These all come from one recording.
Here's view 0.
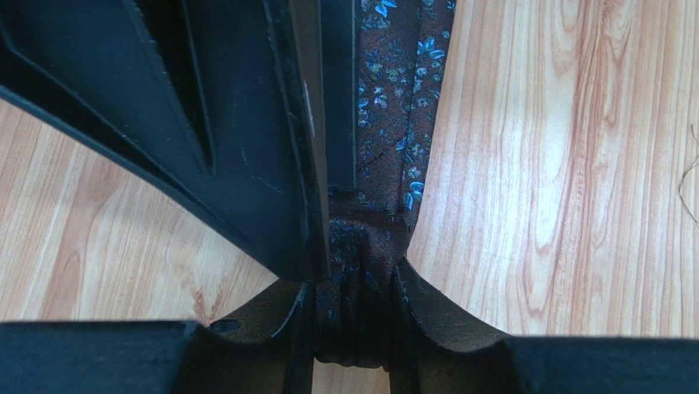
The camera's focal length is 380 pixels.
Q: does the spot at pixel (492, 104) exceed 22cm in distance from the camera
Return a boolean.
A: false
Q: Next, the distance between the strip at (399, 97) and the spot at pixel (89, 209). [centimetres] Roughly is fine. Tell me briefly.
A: Best guess: 14cm.
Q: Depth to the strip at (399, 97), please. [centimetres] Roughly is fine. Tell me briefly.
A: Roughly 15cm from the viewpoint.
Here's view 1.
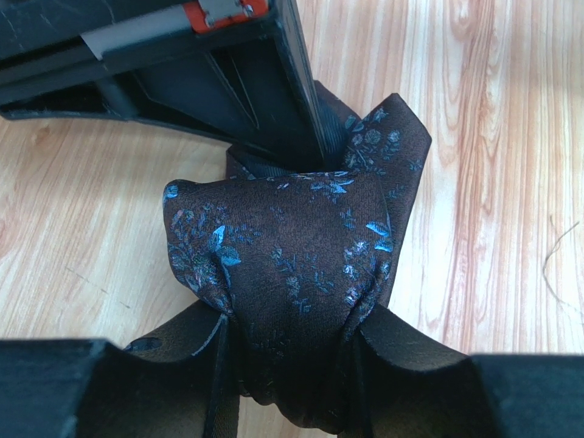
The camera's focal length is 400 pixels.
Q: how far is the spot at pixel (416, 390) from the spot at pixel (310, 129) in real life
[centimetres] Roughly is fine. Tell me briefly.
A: Somewhere around 11cm.
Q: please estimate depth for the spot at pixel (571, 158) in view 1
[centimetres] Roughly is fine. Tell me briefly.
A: About 20cm.
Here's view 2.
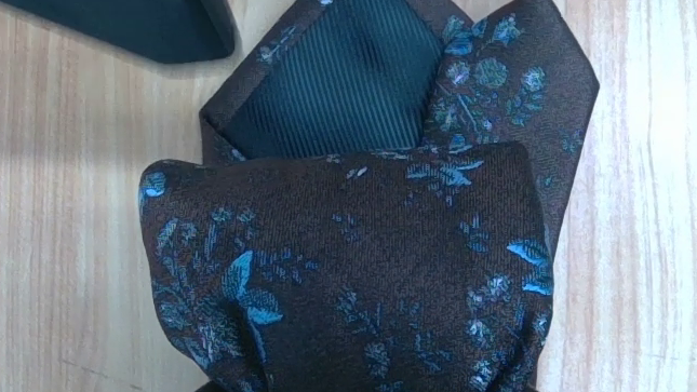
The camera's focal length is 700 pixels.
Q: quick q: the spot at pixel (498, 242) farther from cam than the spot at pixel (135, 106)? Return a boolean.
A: false
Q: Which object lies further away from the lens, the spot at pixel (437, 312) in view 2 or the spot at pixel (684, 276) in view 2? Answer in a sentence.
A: The spot at pixel (684, 276) in view 2 is further.
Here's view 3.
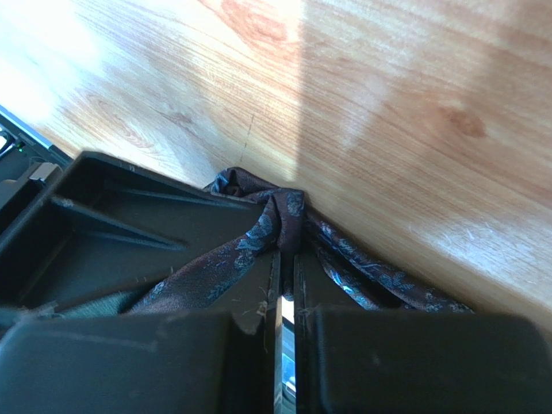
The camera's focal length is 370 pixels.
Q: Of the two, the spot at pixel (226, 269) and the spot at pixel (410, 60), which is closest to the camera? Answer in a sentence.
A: The spot at pixel (410, 60) is the nearer one.
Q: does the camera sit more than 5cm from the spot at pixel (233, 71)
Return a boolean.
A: true
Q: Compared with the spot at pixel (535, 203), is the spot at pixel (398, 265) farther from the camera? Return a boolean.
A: true
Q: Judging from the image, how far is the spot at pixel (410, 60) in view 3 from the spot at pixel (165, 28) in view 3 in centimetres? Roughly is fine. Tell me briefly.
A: Best guess: 8cm.
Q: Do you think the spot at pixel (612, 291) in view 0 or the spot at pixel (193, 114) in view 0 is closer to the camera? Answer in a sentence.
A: The spot at pixel (193, 114) in view 0 sits closer.
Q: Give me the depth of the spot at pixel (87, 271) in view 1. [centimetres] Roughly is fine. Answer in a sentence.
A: I'd estimate 16cm.
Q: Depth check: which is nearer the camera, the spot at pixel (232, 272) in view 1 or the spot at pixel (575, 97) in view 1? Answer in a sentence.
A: It looks like the spot at pixel (232, 272) in view 1 is nearer.
